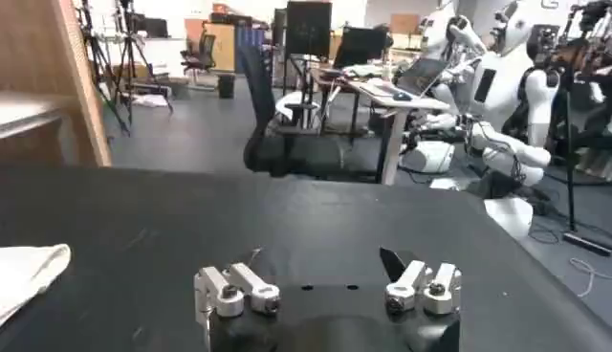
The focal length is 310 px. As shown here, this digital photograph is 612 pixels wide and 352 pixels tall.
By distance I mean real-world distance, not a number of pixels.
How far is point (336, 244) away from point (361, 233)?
54mm

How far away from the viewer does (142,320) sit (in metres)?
0.31

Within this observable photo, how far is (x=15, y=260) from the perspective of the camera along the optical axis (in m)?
0.35

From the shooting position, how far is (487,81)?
1.61 metres

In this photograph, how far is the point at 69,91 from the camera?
1.24 metres

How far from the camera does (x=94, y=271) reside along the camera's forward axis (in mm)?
364

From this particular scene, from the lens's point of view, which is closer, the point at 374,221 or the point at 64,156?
the point at 374,221

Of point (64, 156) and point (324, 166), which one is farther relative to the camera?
point (324, 166)

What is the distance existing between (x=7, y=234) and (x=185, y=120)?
3.79 meters

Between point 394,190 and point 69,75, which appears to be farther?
point 69,75

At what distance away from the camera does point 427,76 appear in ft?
5.57

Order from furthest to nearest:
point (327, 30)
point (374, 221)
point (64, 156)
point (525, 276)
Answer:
1. point (327, 30)
2. point (64, 156)
3. point (374, 221)
4. point (525, 276)

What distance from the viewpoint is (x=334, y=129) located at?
3.66m

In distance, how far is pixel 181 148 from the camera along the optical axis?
3.04 meters

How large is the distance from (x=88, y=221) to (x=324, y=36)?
6.806ft

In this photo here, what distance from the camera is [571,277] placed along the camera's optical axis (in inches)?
65.14

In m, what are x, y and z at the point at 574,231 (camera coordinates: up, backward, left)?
(-0.336, -2.047, -1.768)

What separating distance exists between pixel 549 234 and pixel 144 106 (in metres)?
4.68

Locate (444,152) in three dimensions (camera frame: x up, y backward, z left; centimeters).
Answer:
(24.1, -269.7, -118.0)

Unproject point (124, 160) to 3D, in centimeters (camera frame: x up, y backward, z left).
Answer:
(17.4, -267.4, 158.5)

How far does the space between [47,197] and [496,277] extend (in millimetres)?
690

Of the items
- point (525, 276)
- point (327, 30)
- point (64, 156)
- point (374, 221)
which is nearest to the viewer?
point (525, 276)

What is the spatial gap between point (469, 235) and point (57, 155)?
1400 mm
